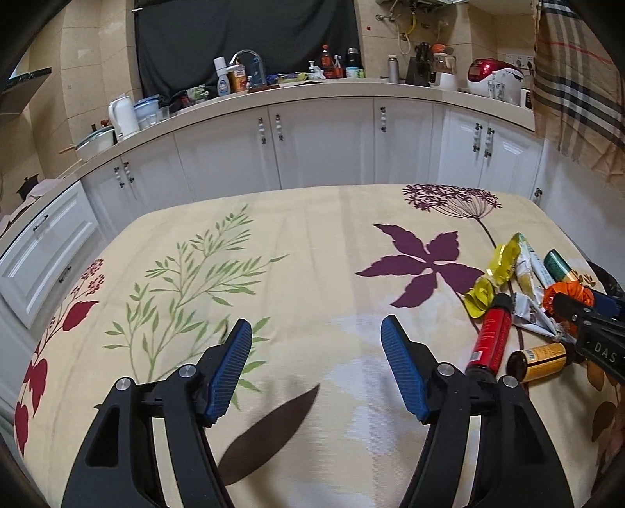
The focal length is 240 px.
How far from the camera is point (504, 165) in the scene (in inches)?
22.91

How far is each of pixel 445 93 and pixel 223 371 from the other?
1183 mm

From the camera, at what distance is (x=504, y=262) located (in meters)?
0.163

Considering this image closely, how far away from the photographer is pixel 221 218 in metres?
0.312

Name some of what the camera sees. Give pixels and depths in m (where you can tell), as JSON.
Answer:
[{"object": "amber bottle", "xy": [541, 361]}, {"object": "cluttered counter", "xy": [274, 92], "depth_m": 0.743}, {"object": "red bottle", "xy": [494, 336], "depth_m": 0.119}]

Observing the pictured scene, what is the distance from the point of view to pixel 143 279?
22.8 centimetres

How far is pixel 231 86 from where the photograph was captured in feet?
3.688

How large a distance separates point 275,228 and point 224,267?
0.251 ft

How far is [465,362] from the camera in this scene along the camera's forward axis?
0.131 meters

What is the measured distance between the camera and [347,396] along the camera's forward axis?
0.128m

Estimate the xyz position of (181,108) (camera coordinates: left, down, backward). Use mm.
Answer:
(861, -985, -1114)

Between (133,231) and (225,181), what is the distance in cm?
71.6

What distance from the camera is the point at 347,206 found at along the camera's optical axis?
296 millimetres

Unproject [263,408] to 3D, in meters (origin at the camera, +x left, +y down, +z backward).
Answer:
(0.032, 0.090, -0.125)

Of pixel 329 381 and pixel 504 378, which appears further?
pixel 329 381

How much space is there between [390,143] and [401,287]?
969 millimetres

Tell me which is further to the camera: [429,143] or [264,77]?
[264,77]

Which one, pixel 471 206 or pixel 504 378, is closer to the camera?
pixel 504 378
